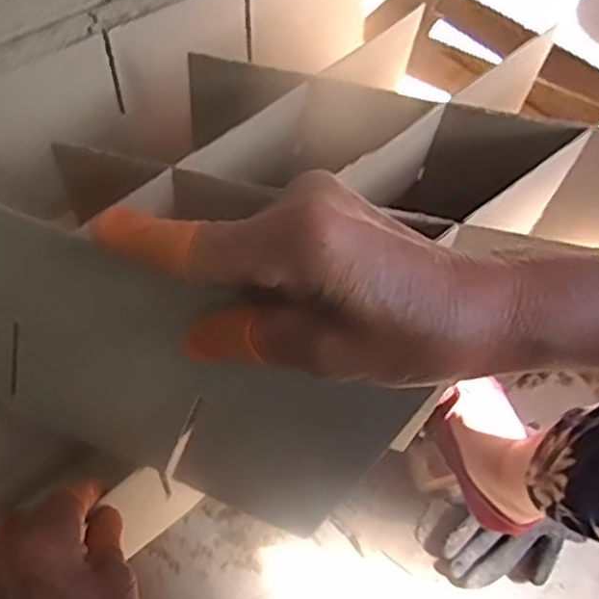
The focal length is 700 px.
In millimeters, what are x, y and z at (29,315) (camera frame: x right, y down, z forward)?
(-121, 7, 297)

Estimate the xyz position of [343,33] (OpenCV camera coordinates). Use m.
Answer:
(0.030, -0.223, 0.654)

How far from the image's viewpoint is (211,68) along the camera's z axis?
1.679ft

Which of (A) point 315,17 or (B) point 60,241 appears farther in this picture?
(A) point 315,17

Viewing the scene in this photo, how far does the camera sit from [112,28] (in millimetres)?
521

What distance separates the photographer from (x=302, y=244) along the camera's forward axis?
0.224m

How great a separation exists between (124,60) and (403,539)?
0.598 meters

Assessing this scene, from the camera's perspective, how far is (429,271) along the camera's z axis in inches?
9.61

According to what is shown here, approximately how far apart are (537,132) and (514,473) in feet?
1.066

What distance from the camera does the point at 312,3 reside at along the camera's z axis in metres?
0.614

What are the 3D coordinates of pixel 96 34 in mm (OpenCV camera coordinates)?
(-149, -189, 515)

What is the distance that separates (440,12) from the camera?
0.687m

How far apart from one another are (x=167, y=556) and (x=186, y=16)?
0.580m

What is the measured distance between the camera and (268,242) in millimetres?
229

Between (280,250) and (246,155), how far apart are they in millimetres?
333

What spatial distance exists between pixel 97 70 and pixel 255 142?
130 mm

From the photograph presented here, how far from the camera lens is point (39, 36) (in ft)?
1.680

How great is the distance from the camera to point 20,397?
1.112ft

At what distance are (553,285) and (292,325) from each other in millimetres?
87
